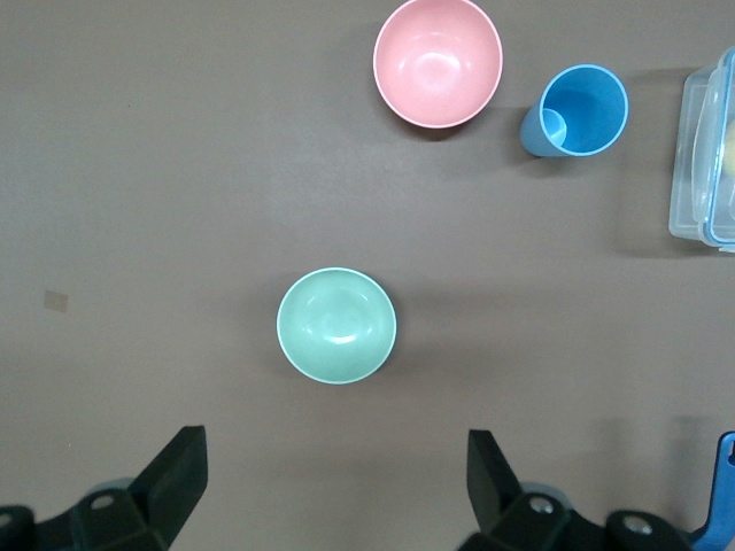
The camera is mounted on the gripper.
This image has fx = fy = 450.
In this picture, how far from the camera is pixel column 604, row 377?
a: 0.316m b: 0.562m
b
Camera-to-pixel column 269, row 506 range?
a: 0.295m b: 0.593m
b
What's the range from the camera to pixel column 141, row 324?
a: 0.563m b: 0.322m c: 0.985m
a
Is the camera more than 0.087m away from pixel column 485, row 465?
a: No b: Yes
b
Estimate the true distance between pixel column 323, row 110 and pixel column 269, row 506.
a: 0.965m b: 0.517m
b
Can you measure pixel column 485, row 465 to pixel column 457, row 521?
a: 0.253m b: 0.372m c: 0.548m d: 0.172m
c
